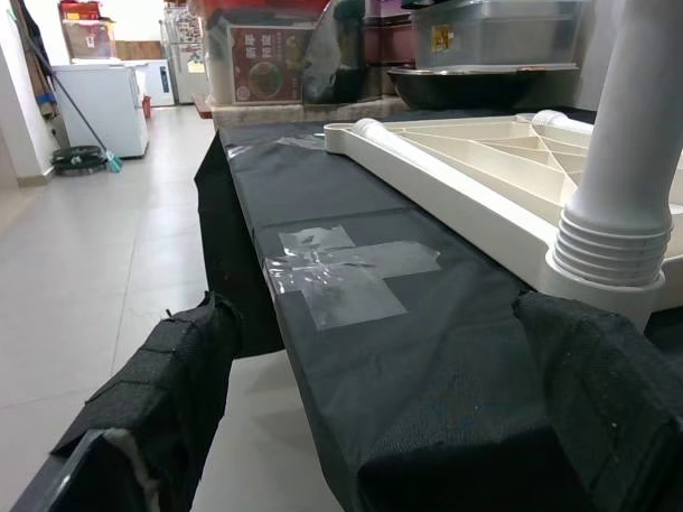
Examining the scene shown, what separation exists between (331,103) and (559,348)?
1133mm

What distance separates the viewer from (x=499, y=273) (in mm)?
292

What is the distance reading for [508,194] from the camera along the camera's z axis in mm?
358

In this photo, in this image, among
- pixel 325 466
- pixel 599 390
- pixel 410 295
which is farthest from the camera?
pixel 410 295

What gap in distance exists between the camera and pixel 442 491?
0.535ft

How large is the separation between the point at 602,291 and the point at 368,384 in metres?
0.113

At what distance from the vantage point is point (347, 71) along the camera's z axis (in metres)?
1.142

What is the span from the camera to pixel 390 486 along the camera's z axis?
15.9 centimetres

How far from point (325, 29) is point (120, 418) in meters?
1.166

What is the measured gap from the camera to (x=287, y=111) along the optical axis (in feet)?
3.687

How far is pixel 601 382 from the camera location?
0.237 feet

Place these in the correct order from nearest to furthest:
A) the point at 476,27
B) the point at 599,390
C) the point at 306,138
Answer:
the point at 599,390 < the point at 306,138 < the point at 476,27

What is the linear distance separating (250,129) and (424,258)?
558 mm

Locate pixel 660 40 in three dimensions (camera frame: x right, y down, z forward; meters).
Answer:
(0.120, -0.081, 0.169)

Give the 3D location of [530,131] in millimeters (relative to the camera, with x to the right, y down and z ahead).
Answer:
(259, -171, 622)

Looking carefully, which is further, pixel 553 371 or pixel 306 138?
pixel 306 138

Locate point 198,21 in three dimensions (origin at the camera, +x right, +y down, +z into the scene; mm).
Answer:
(-345, -567, 1109)

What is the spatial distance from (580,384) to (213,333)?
68 millimetres

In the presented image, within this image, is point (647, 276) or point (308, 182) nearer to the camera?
point (647, 276)

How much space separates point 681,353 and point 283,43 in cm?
107.6

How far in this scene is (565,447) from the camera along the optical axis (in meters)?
0.084

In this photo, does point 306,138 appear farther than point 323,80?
No

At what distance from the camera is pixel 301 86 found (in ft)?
3.716
